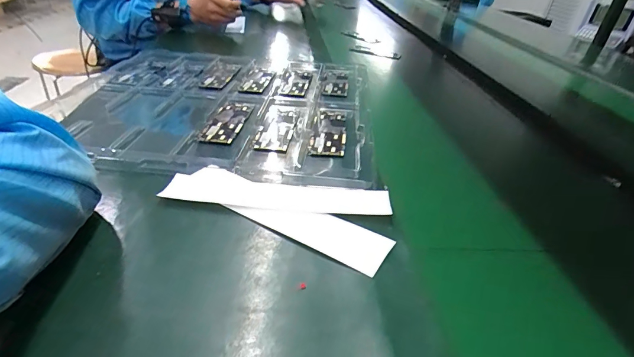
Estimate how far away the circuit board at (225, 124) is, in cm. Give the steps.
Endpoints: (198, 141), (253, 106)
Physical span ≈ 8.8 cm
Span in the image = √((253 − 198)² + (141 − 106)²) = 65 px
Focal length ≈ 360 px
Depth = focal length × physical span ÷ span in the image = 360 × 8.8 ÷ 65 = 48.7 cm
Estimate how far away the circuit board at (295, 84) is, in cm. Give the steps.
Endpoints: (280, 83), (310, 83)
Physical span ≈ 5.4 cm
Span in the image = 310 − 280 = 30 px
Depth = focal length × physical span ÷ span in the image = 360 × 5.4 ÷ 30 = 64.8 cm
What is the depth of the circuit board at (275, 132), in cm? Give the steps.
Endpoints: (284, 106), (268, 151)
Physical span ≈ 6.5 cm
Span in the image = √((284 − 268)² + (151 − 106)²) = 48 px
Depth = focal length × physical span ÷ span in the image = 360 × 6.5 ÷ 48 = 48.8 cm
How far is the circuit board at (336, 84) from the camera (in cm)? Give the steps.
Endpoints: (321, 82), (348, 82)
Physical span ≈ 4.7 cm
Span in the image = 348 − 321 = 27 px
Depth = focal length × physical span ÷ span in the image = 360 × 4.7 ÷ 27 = 62.7 cm
